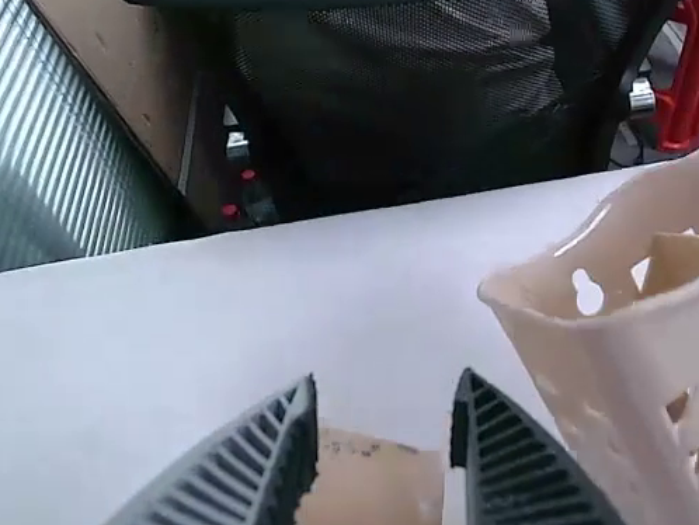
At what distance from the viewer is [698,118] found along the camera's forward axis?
4.875ft

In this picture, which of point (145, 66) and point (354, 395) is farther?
point (145, 66)

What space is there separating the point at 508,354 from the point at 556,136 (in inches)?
16.20

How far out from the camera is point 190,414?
430 millimetres

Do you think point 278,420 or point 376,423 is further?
point 376,423

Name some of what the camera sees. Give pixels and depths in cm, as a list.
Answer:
- office chair [437, 61]: 62.2 cm

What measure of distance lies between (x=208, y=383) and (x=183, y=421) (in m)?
0.030

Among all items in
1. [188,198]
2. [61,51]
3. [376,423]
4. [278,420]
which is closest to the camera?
[278,420]

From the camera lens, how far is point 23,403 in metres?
0.457

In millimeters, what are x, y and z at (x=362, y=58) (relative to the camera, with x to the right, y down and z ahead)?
(13, -199, 623)

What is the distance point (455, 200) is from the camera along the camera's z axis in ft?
1.651

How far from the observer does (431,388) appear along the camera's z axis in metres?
0.412

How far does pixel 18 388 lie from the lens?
466 mm

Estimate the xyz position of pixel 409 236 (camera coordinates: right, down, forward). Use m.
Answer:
(0.046, -0.020, 0.489)

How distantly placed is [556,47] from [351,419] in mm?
467

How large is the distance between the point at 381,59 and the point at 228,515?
58.1 centimetres

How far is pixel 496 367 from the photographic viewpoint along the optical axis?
16.29 inches

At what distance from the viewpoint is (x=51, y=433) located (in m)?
0.439
